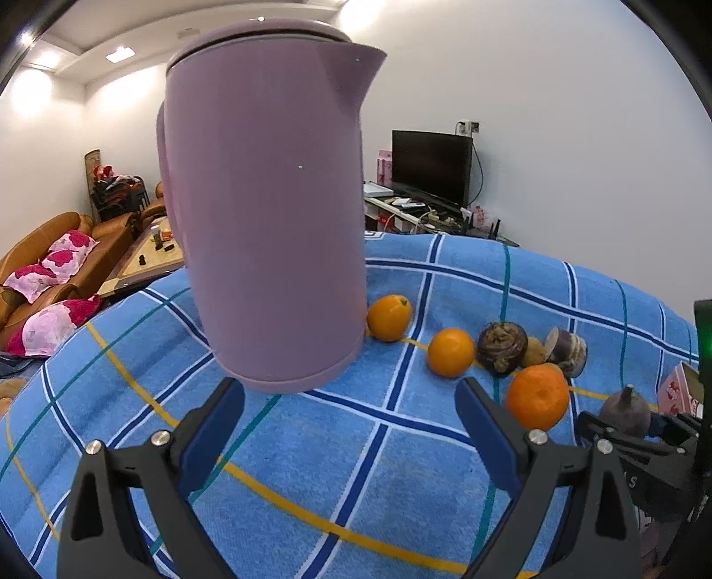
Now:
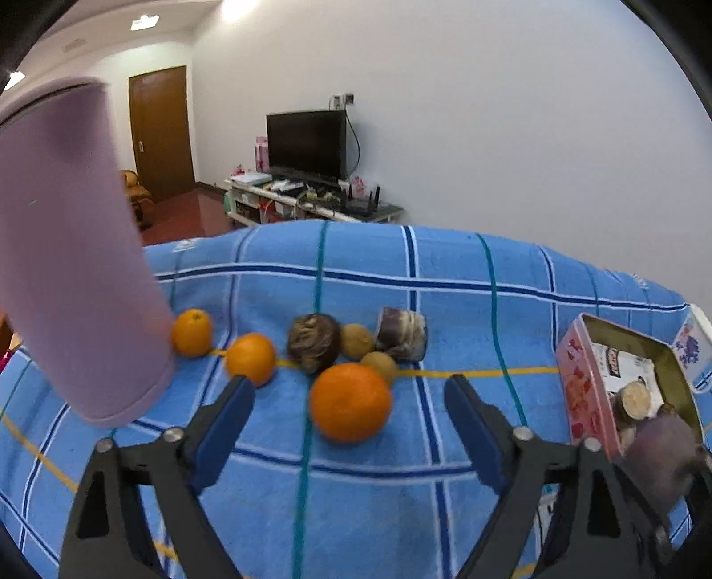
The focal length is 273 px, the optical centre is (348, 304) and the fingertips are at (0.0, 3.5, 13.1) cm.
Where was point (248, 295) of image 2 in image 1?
[441, 294]
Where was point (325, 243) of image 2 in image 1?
[510, 263]
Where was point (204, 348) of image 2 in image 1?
[400, 333]
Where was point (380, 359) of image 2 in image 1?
[556, 369]
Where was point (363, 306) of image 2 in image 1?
[536, 324]
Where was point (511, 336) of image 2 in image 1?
[631, 372]
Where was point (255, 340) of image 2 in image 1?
[461, 335]
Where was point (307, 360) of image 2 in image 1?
[501, 359]
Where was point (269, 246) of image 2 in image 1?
[460, 254]
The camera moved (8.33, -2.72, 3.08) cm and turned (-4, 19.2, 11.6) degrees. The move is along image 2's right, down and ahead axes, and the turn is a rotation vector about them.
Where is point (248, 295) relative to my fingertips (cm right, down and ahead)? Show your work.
Same point in image 1: (441, 294)
Lens distortion: too large to triangulate
Depth ≈ 22.1 cm
Right of the camera ≈ -8.5 cm
Down from the camera ≈ -0.8 cm
Offset = (right, down, depth) − fingertips = (-8.5, -0.8, 22.1) − (0.0, 3.5, 13.1) = (-8.5, -4.3, 9.0) cm
Between the fingers? no
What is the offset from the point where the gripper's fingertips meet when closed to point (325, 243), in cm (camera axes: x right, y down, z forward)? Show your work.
Same point in image 1: (510, 263)
Lens distortion: too large to triangulate
Depth ≈ 23.6 cm
Right of the camera = (x − centre x) × depth / focal length = (325 − 348) × 23.6 / 273 = -2.0 cm
Down from the camera = (y − centre y) × depth / focal length = (243 − 304) × 23.6 / 273 = -5.3 cm
Offset = (right, down, depth) − fingertips = (-2.0, -5.3, 23.6) − (0.0, 3.5, 13.1) = (-2.0, -8.8, 10.5) cm
Between the fingers? no
